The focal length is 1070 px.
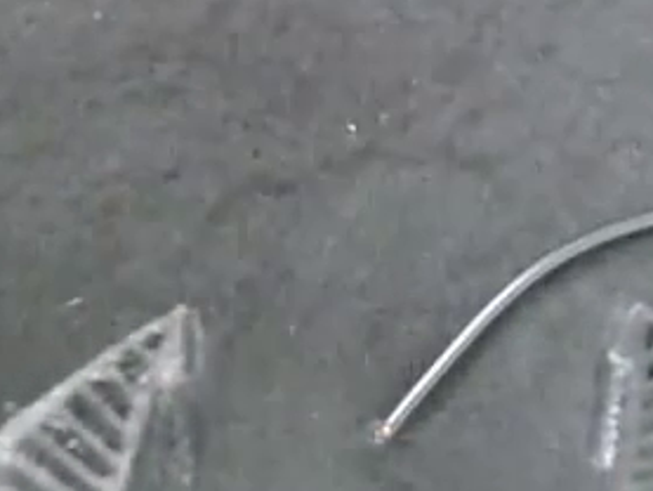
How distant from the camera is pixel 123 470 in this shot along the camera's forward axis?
0.336 feet

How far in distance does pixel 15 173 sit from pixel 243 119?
3.9 cm

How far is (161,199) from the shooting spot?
6.89 inches

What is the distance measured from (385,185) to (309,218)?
0.046 ft

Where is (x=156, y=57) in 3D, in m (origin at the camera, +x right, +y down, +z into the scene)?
(-0.029, -0.032, 0.179)

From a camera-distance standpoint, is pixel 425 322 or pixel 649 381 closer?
pixel 649 381

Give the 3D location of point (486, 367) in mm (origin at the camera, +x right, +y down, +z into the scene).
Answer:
(26, 20, 174)

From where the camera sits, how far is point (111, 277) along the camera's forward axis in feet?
0.565

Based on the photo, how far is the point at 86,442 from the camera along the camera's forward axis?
105 millimetres

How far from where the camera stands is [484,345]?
0.174m

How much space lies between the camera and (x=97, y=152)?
17.6 centimetres

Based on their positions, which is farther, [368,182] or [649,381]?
[368,182]

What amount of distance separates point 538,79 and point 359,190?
3.7 centimetres

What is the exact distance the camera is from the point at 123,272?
17.2cm

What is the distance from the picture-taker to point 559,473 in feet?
0.563

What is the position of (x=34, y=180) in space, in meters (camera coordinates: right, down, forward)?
(-0.048, -0.011, 0.174)

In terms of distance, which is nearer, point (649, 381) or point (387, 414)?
point (649, 381)

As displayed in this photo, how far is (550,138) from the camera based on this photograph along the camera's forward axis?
0.182 m

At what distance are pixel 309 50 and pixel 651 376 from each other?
0.289 feet

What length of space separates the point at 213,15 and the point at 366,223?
4.4 centimetres
